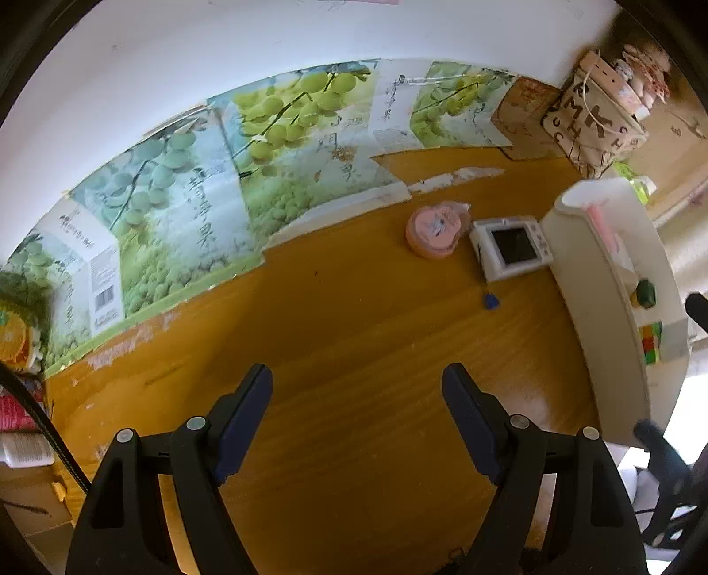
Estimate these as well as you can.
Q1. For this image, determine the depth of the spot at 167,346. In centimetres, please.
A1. 19.0 cm

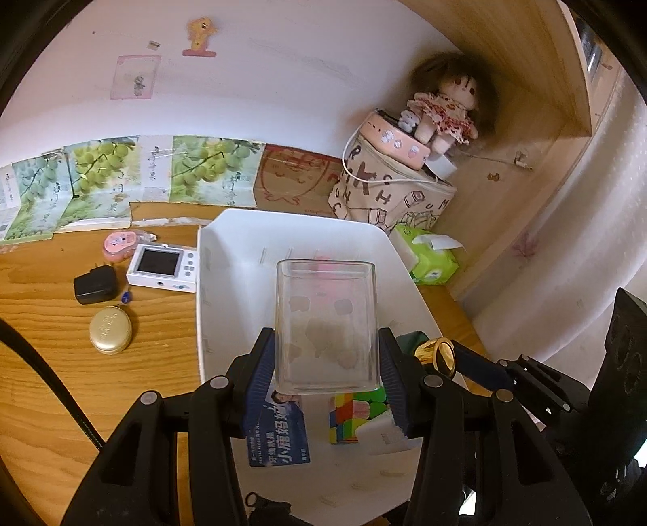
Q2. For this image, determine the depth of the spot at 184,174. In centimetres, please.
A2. 35.3 cm

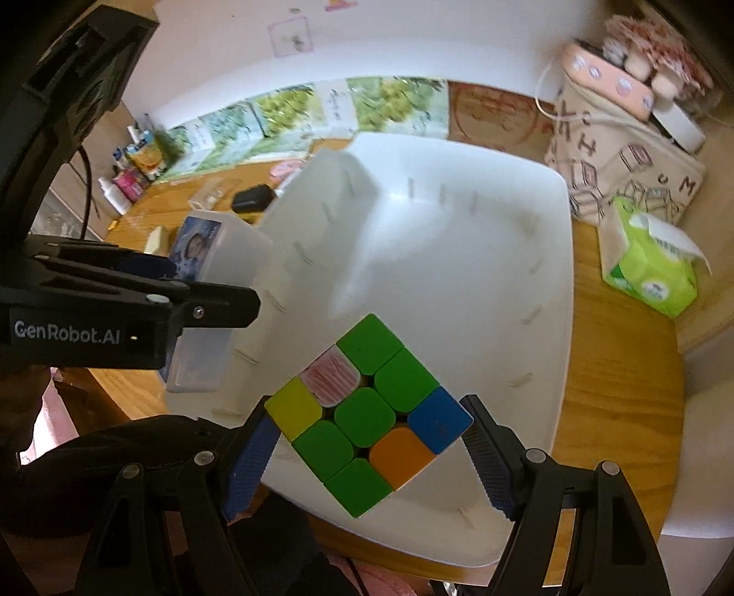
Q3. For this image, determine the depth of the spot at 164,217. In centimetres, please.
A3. 41.0 cm

